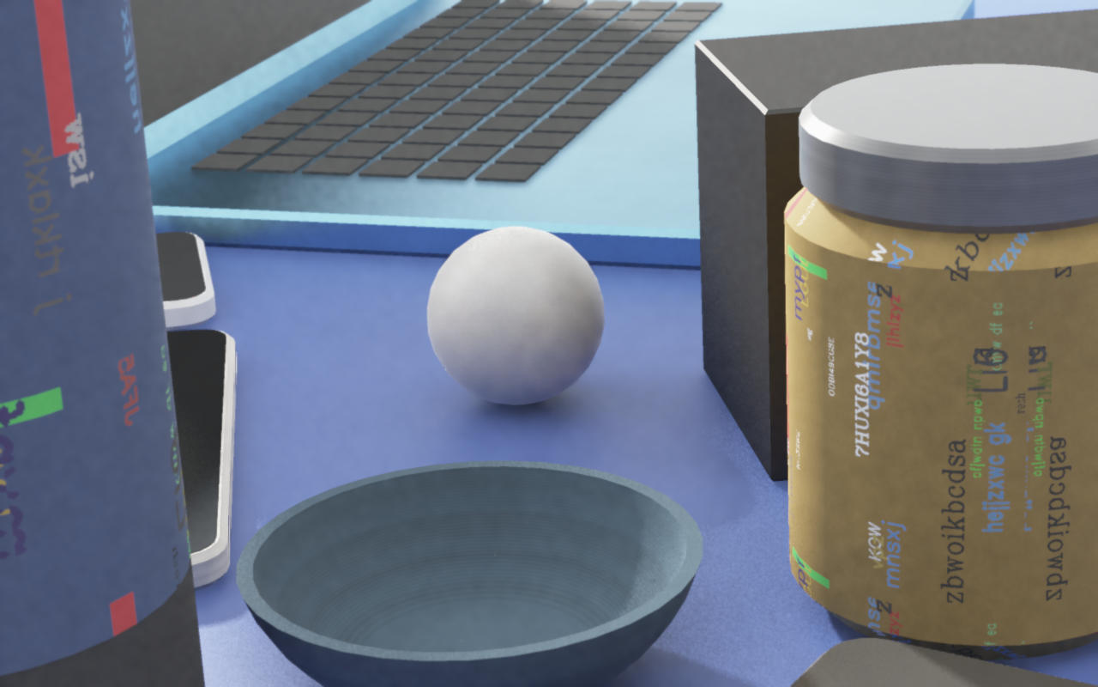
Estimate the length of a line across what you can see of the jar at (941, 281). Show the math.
Real size ~ 11.1 cm
Edges: (941, 65), (941, 651)
Size in the image = 651 - 65 = 586 px
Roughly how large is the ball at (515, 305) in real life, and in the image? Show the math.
Real size ~ 4.2 cm
Edges: (515, 227), (515, 404)
Size in the image = 404 - 227 = 177 px
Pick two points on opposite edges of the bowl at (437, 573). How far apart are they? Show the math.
Real size ~ 8.2 cm
Edges: (236, 573), (695, 573)
Size in the image = 695 - 236 = 459 px
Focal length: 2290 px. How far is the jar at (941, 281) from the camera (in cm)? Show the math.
Depth = focal length * real size / size in the image = 2290 * 11.1 / 586 = 43.4 cm
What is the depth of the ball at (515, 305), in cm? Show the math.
Depth = focal length * real size / size in the image = 2290 * 4.2 / 177 = 54.3 cm
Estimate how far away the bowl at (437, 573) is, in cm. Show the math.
Depth = focal length * real size / size in the image = 2290 * 8.2 / 459 = 40.9 cm
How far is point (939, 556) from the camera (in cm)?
40.8
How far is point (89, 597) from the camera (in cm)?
35.2
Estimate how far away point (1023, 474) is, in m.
0.401
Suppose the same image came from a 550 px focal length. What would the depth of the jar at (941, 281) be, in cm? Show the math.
Depth = focal length * real size / size in the image = 550 * 11.1 / 586 = 10.4 cm
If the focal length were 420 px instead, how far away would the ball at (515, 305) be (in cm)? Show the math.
Depth = focal length * real size / size in the image = 420 * 4.2 / 177 = 10.0 cm
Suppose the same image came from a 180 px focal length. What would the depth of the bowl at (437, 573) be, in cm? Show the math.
Depth = focal length * real size / size in the image = 180 * 8.2 / 459 = 3.2 cm
